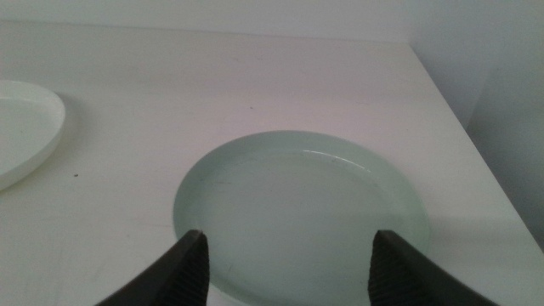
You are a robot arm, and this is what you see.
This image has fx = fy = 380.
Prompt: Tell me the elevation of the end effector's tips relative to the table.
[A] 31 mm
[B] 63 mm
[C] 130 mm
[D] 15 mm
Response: C

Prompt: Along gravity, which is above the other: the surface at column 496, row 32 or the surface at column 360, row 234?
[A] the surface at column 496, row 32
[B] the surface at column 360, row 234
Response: A

